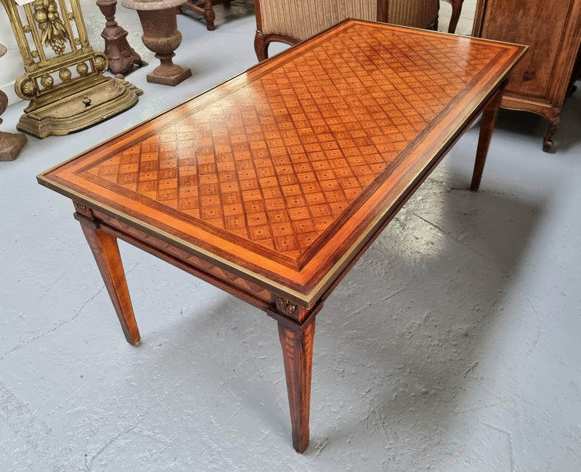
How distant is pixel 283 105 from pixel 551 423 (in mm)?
1258

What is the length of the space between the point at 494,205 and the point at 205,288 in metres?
1.35

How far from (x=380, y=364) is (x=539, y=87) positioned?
175 cm

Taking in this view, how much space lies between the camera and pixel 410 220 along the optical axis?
2244mm

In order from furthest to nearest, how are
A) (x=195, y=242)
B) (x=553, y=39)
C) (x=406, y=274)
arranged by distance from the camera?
1. (x=553, y=39)
2. (x=406, y=274)
3. (x=195, y=242)

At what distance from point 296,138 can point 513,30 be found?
5.36 feet

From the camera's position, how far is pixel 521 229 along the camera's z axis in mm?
2170

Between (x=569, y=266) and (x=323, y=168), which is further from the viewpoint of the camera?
(x=569, y=266)

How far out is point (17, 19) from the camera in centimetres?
276

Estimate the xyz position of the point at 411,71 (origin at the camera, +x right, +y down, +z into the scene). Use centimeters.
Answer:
(44, -60, 186)

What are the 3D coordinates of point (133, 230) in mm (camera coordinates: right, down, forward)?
(-395, -14, 1287)

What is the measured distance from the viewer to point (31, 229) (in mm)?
2271

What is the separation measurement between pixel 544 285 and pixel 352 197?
3.50ft

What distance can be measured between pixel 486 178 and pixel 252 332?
1435 mm

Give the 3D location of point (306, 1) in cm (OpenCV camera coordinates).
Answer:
(9, -132, 288)

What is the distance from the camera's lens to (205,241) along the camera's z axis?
3.73 feet

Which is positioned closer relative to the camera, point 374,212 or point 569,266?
point 374,212

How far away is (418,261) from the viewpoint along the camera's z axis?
6.66 ft

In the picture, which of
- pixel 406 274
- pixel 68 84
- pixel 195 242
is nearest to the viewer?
pixel 195 242

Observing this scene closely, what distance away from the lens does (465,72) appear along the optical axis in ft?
6.01

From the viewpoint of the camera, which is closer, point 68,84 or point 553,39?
point 553,39

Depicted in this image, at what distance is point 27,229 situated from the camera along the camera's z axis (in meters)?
2.27

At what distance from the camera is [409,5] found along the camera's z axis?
2.97 meters
